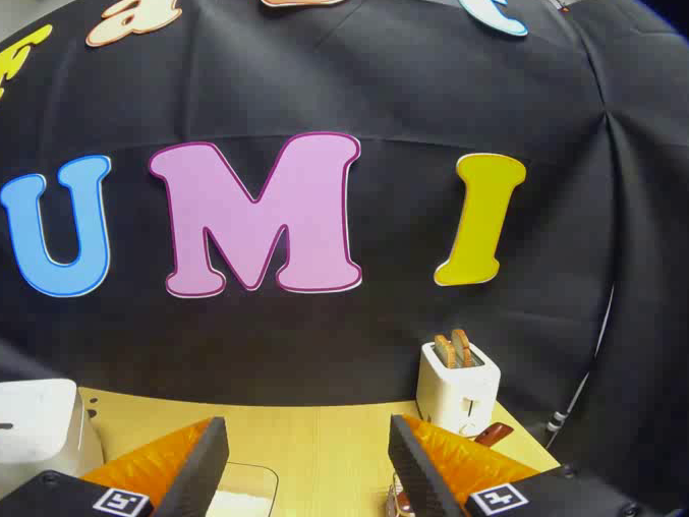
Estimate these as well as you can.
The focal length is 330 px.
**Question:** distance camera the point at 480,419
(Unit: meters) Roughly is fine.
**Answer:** I'd estimate 0.50 meters.

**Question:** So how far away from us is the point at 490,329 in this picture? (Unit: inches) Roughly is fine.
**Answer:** About 26 inches.

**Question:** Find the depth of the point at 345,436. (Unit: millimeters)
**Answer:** 556 millimeters or so.

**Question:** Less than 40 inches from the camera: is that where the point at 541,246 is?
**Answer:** Yes

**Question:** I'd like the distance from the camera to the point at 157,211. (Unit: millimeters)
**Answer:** Its depth is about 491 millimeters.

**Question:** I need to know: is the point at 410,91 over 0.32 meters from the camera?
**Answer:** Yes

